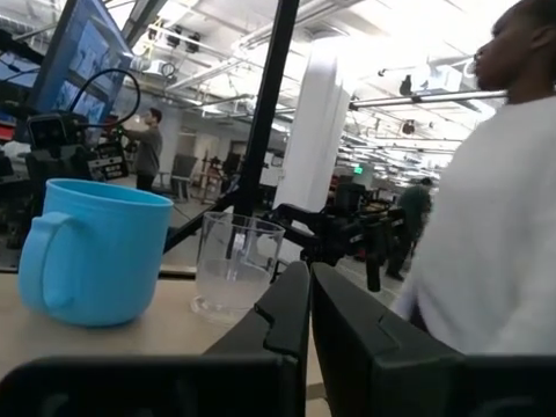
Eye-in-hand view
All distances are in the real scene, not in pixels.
Query: Between the point at x=205, y=52 and the point at x=316, y=53, what's the distance? Reply in plain English.
Result: A straight line from the point at x=205, y=52 to the point at x=316, y=53 would be 1.81 metres long.
Query: How much depth separates the point at x=306, y=110 from the point at x=176, y=162? Reply in plain English.
Result: How much farther the point at x=176, y=162 is than the point at x=306, y=110 from the camera: 1.15 metres.
Query: does the point at x=383, y=101 sit further than 2 metres away from the lens
Return a boolean.
Result: True
Query: What's the depth to the point at x=426, y=152? Reply in plain English.
Result: Measured from the camera, the point at x=426, y=152 is 4.99 metres away.
Query: What is the range offset of the point at x=205, y=52 behind the point at x=375, y=309? Reply in plain English.
Result: The camera's distance to the point at x=205, y=52 is greater than its distance to the point at x=375, y=309 by 4.86 metres.
Query: Along the viewing direction, how far away is the point at x=316, y=53? Reply in plain English.
Result: Seen from the camera, the point at x=316, y=53 lies at a depth of 3.83 metres.
Query: Next, the distance between the point at x=383, y=101 and the point at x=176, y=162. Reply in plain English.
Result: Straight-line distance, the point at x=383, y=101 to the point at x=176, y=162: 2.81 metres.
Query: How far apart are the point at x=306, y=110 and the point at x=375, y=309 in real space, point to point? Reply in plain English.
Result: The point at x=306, y=110 and the point at x=375, y=309 are 3.82 metres apart.
